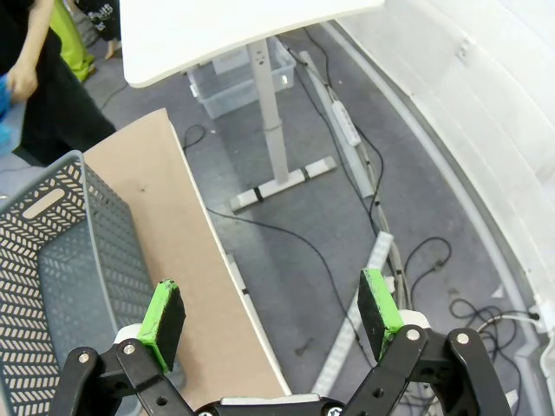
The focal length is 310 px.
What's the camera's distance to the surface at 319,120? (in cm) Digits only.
152.1
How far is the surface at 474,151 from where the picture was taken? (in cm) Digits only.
113.5
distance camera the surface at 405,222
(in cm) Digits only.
129.0
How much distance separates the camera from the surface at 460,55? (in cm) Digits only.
93.7
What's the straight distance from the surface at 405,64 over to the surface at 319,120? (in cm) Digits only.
52.5
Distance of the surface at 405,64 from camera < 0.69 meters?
Nope
